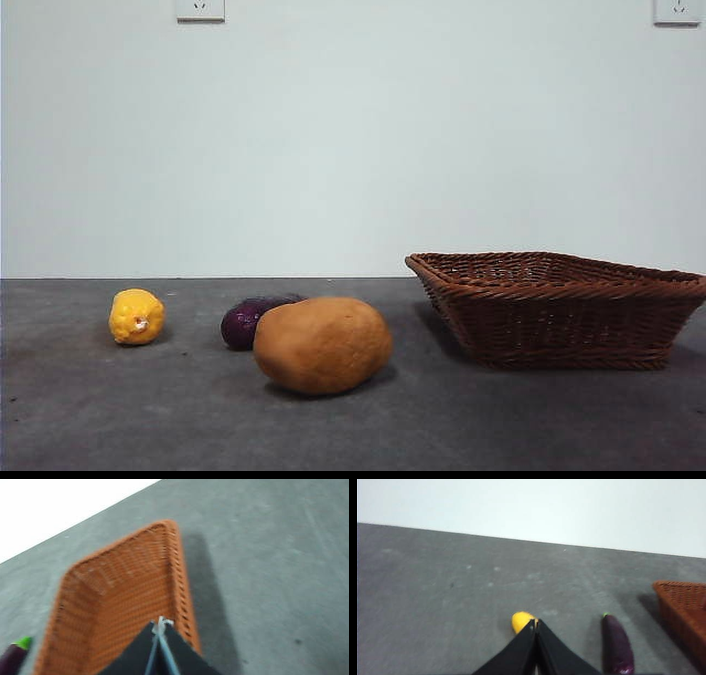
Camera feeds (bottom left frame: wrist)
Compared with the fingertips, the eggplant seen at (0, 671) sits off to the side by 8.5 in left.
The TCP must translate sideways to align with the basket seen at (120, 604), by 2.2 in left.
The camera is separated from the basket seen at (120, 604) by 17.7 in.
